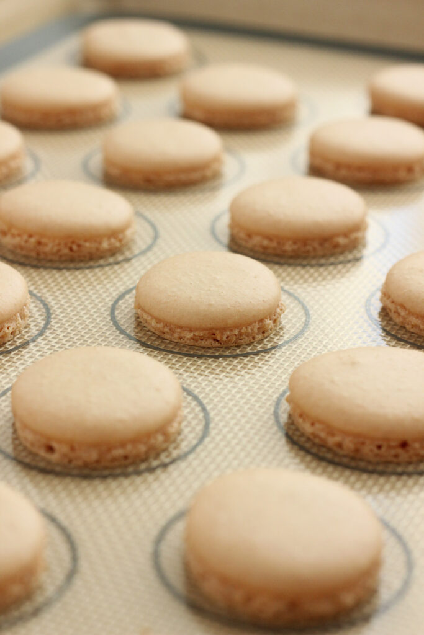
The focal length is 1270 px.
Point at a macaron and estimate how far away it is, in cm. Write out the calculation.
Pixel: (282, 547)
Edge pixels: (187, 533), (379, 560)
Apparent size = √((379 − 187)² + (560 − 533)²) = 194 px
True size ≈ 3.8 cm
Depth = focal length × true size ÷ apparent size = 1270 × 3.8 ÷ 194 = 24.9 cm
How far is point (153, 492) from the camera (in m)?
0.28
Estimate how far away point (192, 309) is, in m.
0.33
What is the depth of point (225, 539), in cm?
24.9
